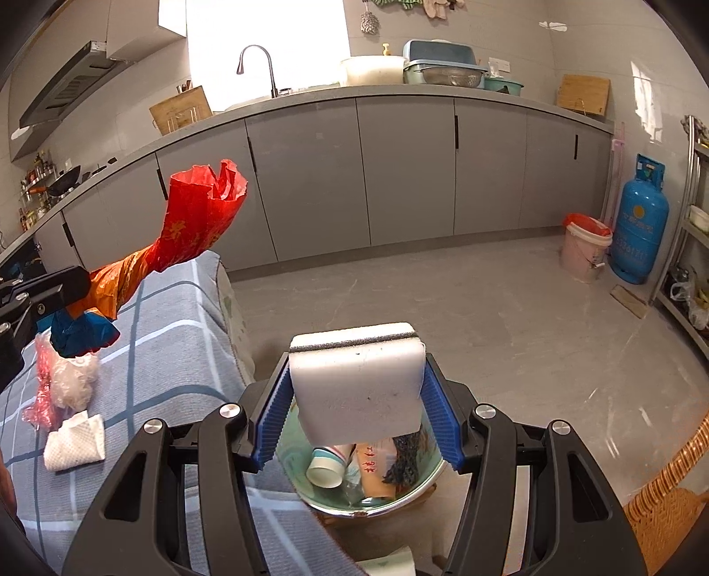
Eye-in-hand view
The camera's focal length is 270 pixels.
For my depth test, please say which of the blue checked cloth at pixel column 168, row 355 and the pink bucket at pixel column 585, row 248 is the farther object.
the pink bucket
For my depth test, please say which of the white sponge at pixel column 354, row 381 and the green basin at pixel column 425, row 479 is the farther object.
the green basin
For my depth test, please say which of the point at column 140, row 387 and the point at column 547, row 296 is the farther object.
the point at column 547, row 296
